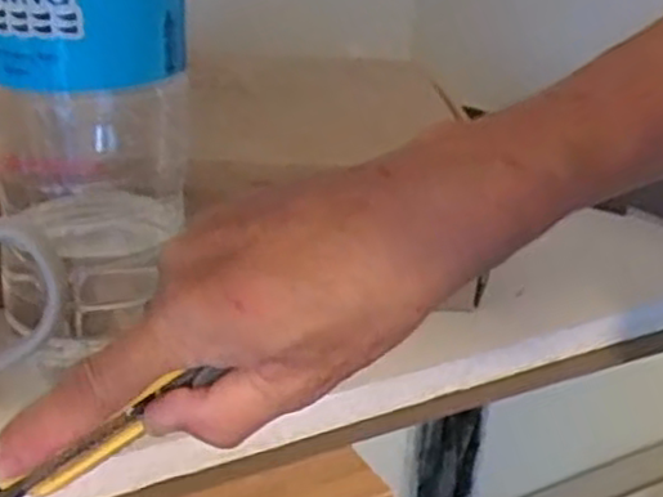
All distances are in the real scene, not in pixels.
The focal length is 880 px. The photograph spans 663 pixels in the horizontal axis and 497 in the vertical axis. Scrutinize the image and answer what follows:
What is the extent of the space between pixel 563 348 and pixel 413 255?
0.197m

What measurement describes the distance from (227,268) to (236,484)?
0.117 meters

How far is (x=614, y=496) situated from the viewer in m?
1.223

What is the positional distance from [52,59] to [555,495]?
1.044 m

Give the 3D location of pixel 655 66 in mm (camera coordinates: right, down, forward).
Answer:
(109, -61, 312)

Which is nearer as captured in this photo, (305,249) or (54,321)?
(305,249)

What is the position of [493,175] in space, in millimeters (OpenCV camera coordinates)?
(49, -22, 273)

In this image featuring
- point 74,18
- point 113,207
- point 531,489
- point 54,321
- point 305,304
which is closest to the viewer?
point 305,304

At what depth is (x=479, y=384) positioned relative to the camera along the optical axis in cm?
41.4

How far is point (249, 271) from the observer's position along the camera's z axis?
0.263 m

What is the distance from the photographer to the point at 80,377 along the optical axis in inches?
10.74

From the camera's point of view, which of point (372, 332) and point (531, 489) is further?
point (531, 489)

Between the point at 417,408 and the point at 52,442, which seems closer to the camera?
the point at 52,442

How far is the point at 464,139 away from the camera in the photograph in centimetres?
28.5

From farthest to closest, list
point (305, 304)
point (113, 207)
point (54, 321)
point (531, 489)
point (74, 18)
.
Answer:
point (531, 489)
point (113, 207)
point (54, 321)
point (74, 18)
point (305, 304)

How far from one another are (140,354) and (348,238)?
0.239ft

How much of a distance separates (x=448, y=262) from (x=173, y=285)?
0.275 ft

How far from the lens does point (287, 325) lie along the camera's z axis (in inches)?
10.33

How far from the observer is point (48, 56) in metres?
0.293

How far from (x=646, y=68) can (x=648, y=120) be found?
0.023 m

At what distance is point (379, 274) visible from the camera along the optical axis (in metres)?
0.264

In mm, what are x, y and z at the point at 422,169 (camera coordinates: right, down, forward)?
(28, -24, 274)

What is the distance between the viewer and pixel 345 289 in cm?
26.3
